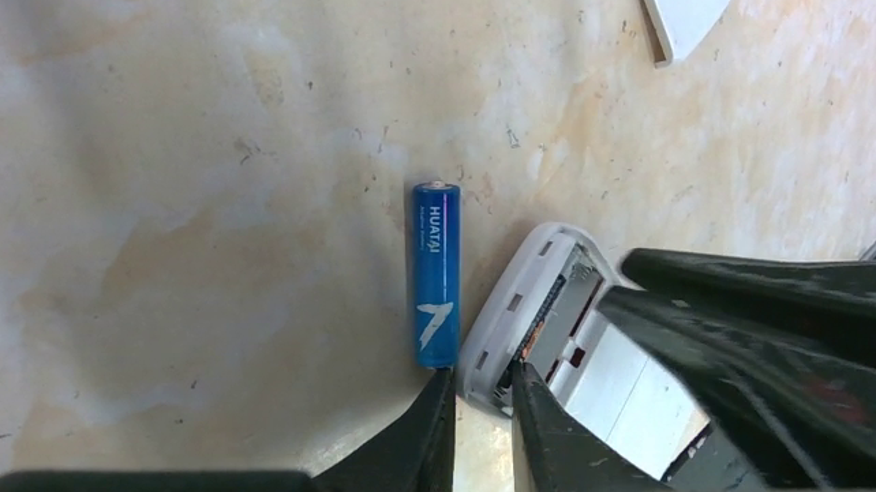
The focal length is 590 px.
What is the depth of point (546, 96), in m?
0.153
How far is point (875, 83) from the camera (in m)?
0.359
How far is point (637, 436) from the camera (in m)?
0.249
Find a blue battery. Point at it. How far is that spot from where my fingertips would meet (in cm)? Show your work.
Where the fingertips would meet: at (487, 378), depth ≈ 14.9 cm
Blue battery: at (433, 289), depth ≈ 13.3 cm
Ahead = object depth − fingertip depth = 13.3 − 14.9 = -1.6 cm
Right of the fingertips ≈ -1.2 cm
Down from the fingertips ≈ -2.2 cm
Distance = √(ahead² + right² + down²) = √((-1.6)² + (-1.2)² + (-2.2)²) = 3.0 cm
